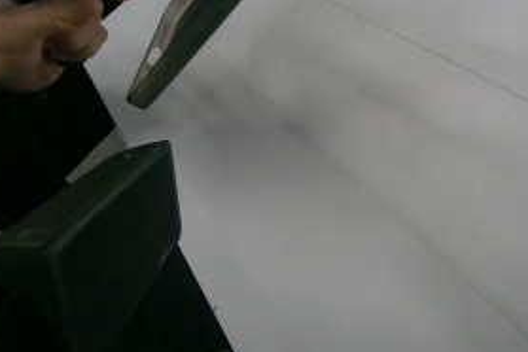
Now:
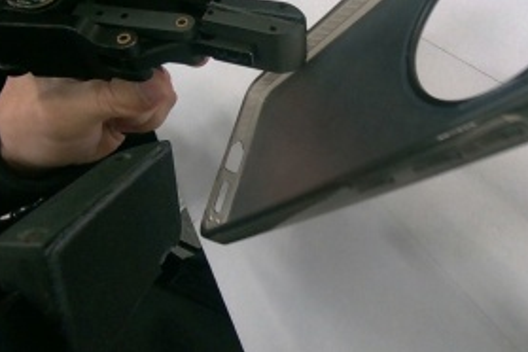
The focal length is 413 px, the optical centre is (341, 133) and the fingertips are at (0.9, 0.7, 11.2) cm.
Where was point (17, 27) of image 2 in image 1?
out of view
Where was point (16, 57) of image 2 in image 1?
out of view
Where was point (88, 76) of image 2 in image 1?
out of view
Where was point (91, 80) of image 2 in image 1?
[33, 2]
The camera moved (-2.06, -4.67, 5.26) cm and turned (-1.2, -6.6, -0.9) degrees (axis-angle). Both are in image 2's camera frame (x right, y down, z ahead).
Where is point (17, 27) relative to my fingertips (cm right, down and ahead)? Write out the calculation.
In image 1: out of view, so can't triangulate
Estimated depth ≈ 15.5 cm
Right of the camera = (x − centre x) × depth ÷ focal length = (17 − 341) × 15.5 ÷ 413 = -12.2 cm
Down from the camera = (y − centre y) × depth ÷ focal length = (27 − 133) × 15.5 ÷ 413 = -4.0 cm
From the fingertips = (right, down, depth) − fingertips = (-12.2, -4.0, 15.5) − (0.9, 0.7, 11.2) = (-13.1, -4.7, 4.3) cm
Would the fingertips close on that exact spot? no
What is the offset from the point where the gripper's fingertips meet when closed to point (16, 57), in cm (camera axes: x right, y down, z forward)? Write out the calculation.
In image 1: out of view, so can't triangulate
Estimated depth ≈ 16.7 cm
Right of the camera ≈ -13.3 cm
Down from the camera ≈ -3.1 cm
From the fingertips = (right, down, depth) − fingertips = (-13.3, -3.1, 16.7) − (0.9, 0.7, 11.2) = (-14.2, -3.8, 5.5) cm
Would the fingertips close on that exact spot? no
